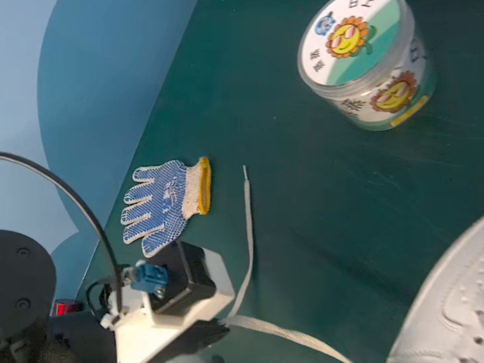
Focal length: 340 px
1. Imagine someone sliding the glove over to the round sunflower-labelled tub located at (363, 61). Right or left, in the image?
Right.
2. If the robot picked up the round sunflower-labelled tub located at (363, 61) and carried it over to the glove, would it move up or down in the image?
Down.
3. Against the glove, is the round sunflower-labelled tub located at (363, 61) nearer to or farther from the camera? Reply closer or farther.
Closer.
